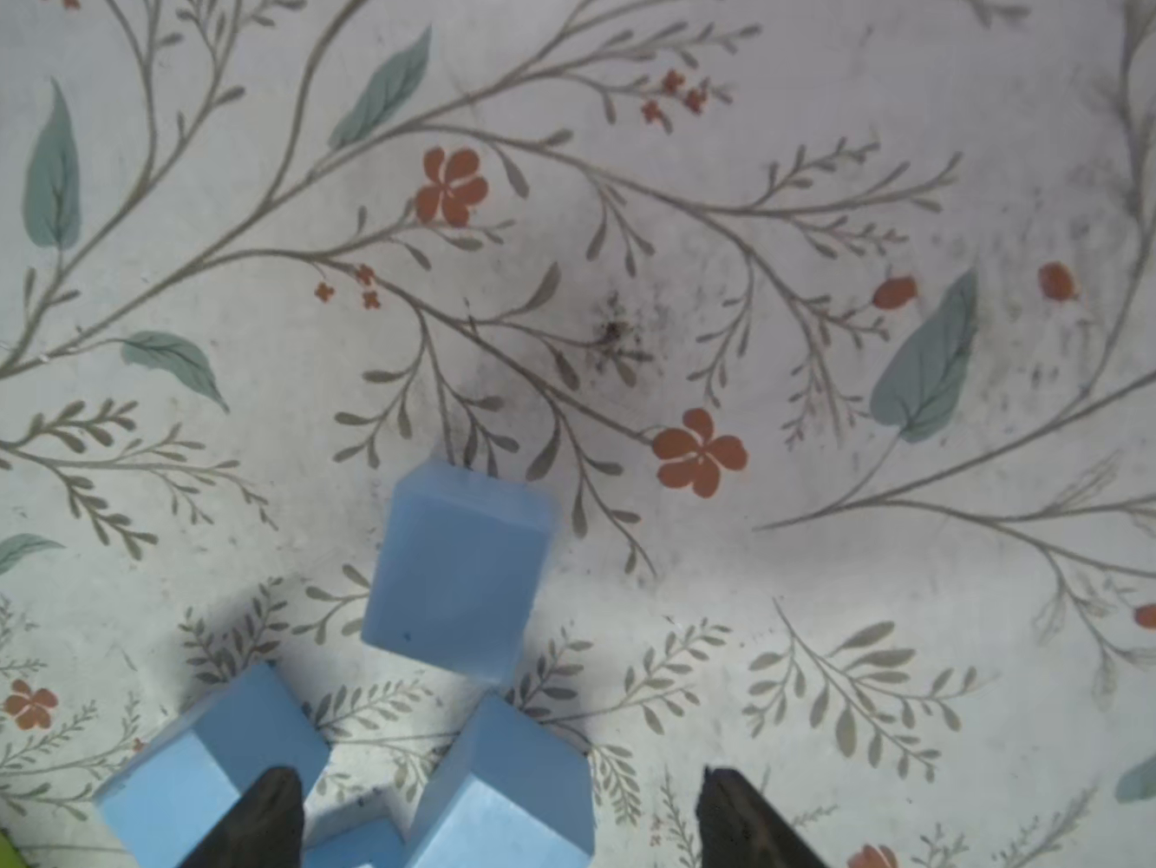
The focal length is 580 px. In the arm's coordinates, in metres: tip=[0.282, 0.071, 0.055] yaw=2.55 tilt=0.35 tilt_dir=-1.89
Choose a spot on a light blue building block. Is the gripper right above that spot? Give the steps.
Light blue building block: pixel (470, 525)
Spot straight below the gripper: (524, 670)
Offset right in the picture ≈ -0.008 m
Offset up in the picture ≈ 0.040 m
Picture right, in the arm's axes = (cos(yaw), sin(yaw)) = (cos(2.55), sin(2.55)) = (-0.830, 0.558)
Picture up, in the arm's axes = (-sin(yaw), cos(yaw)) = (-0.558, -0.830)
Move = offset right · picture right + offset up · picture up = -0.008 · (-0.830, 0.558) + 0.040 · (-0.558, -0.830) = (-0.016, -0.038) m
Goal = tip + move = (0.282, 0.071) + (-0.016, -0.038) = (0.266, 0.033) m
Length of the move = √((-0.016)² + (-0.038)²) = 0.041 m
Lined up (within 0.02 m)? 0.041 ≥ 0.02, so no
